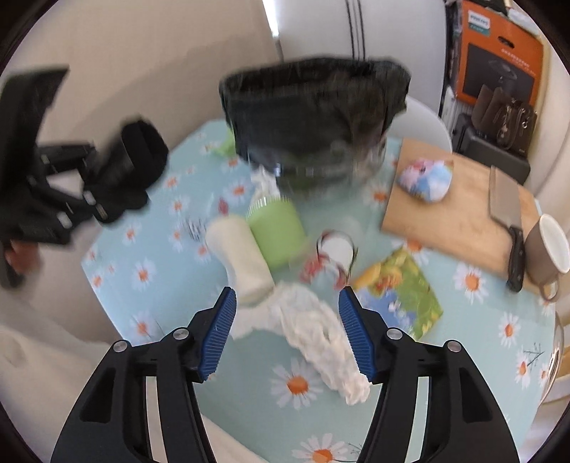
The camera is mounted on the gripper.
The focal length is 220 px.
Q: Scanning this image right to left, as in Arabic, would you reach the printed snack wrapper after or before the centre?
A: before
Q: Suppose this picture is shown in an ordinary, unmirrored preview. Does the printed snack wrapper appear on the left or right side of the pale roll?
A: right
